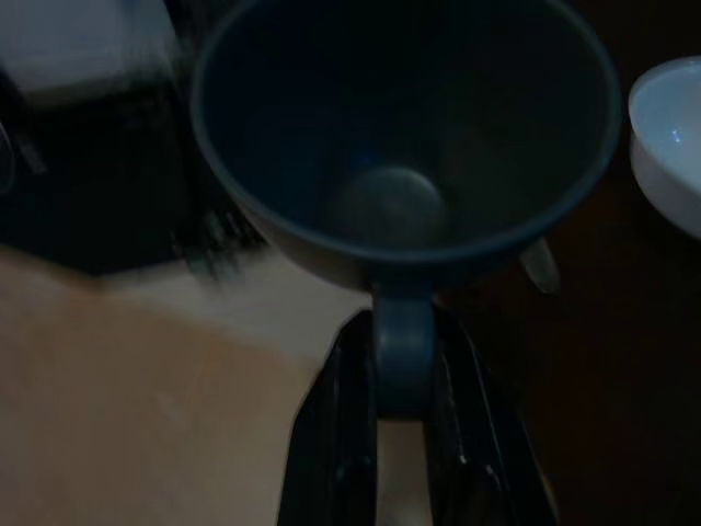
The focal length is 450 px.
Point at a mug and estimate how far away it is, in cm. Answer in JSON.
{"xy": [406, 130], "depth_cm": 15.1}
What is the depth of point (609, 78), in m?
0.088
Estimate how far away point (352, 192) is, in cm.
15.5
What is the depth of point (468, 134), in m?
0.142
